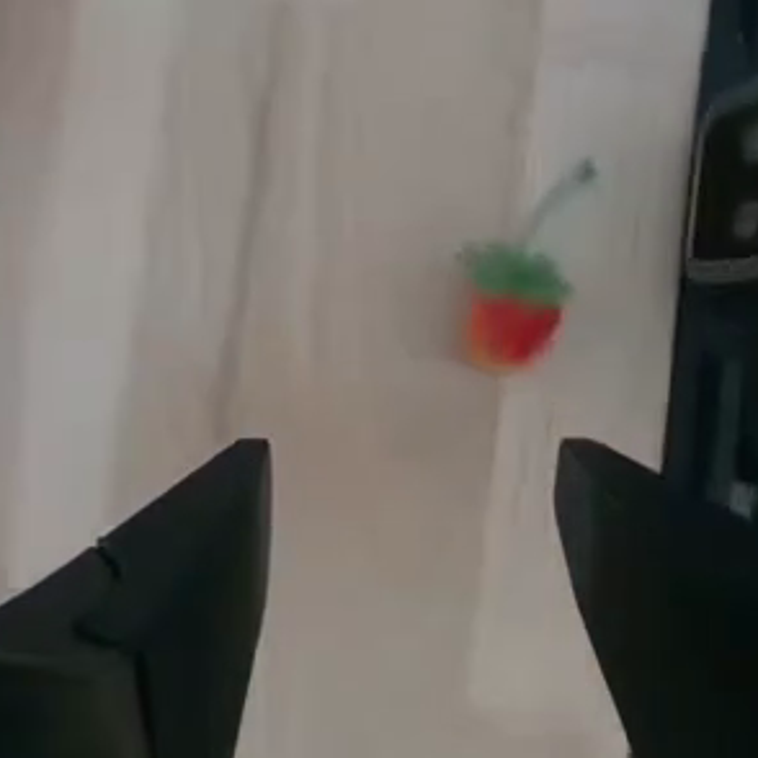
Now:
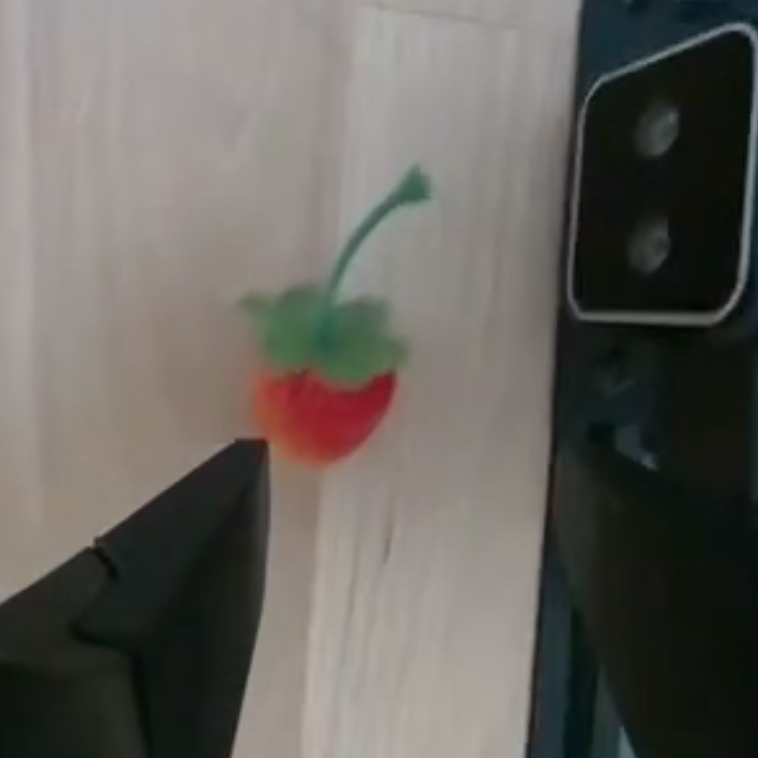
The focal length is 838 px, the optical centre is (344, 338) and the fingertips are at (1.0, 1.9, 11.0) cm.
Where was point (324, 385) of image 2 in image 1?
[518, 307]
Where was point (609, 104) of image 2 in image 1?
[719, 118]
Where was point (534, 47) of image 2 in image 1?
[668, 80]
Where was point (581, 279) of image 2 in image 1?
[697, 243]
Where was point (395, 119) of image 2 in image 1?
[568, 132]
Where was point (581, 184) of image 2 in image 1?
[700, 175]
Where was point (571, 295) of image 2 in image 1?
[690, 256]
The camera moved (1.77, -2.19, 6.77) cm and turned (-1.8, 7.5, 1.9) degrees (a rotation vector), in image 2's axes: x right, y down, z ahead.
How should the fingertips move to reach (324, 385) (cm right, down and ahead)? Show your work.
Match in image 1: (518, 307)
Lens distortion: small
Without the rotation = (518, 307) rotated by (1.8, -7.5, -1.9) degrees = (405, 278)
Disparity in y = 278 - 385 = -107 px
Pixels from centre = 278 - 338 = -60 px
Depth = (focal length × move down - pixels from centre × move ahead) / disparity = (838 × (-2.19) - (-60) × 6.77) / (-107) = (-1835.22 - (-406.2)) / (-107) = -1429.02 / (-107) = 13.4 cm
Right of the camera = (x - centre x) × depth / focal length = (324 - 344) × 13.4 / 838 = -0.3 cm
Down from the camera = (y - centre y) × depth / focal length = (385 - 338) × 13.4 / 838 = 0.8 cm
From the fingertips = (right, down, depth) - fingertips = (-0.3, 0.8, 13.4) - (1.0, 1.9, 11.0) = (-1.3, -1.1, 2.4) cm
Would the fingertips close on that exact spot? no
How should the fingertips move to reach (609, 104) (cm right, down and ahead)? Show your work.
Match in image 1: (719, 118)
Lens distortion: small, but the parallax is too slight for a reliable depth
Estimated depth ≈ 14.3 cm
Right of the camera = (x - centre x) × depth / focal length = (609 - 344) × 14.3 / 838 = 4.5 cm
Down from the camera = (y - centre y) × depth / focal length = (104 - 338) × 14.3 / 838 = -4.0 cm
From the fingertips = (right, down, depth) - fingertips = (4.5, -4.0, 14.3) - (1.0, 1.9, 11.0) = (3.5, -5.9, 3.3) cm
Would the fingertips close on that exact spot? no
